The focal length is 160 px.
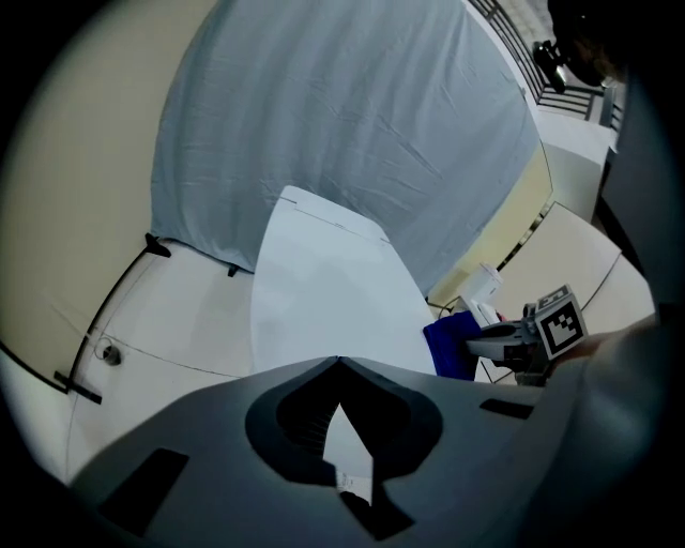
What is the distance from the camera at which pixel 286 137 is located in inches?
18.95

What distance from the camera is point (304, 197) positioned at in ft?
1.623

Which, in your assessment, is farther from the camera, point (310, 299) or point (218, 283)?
point (218, 283)

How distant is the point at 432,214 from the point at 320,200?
0.656m

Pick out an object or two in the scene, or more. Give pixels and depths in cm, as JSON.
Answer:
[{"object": "cloth", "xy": [450, 346], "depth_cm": 24.8}, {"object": "grey curtain", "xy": [343, 119], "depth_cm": 47.4}]

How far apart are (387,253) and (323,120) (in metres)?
0.543

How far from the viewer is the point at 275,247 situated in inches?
10.20

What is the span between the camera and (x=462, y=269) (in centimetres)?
127.6

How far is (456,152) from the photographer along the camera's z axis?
0.610 m

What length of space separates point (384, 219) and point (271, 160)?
57.7cm

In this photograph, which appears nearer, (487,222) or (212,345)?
(212,345)

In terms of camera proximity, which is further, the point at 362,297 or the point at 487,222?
the point at 487,222

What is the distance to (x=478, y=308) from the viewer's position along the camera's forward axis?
103.5 cm

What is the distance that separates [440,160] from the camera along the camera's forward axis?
63.0 cm

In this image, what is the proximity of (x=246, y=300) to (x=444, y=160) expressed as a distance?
1166mm

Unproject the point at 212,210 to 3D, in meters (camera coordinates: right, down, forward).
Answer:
(-0.586, -0.267, 0.582)

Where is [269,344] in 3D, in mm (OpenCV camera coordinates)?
(-76, 76, 147)

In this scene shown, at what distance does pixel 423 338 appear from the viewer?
0.919 ft
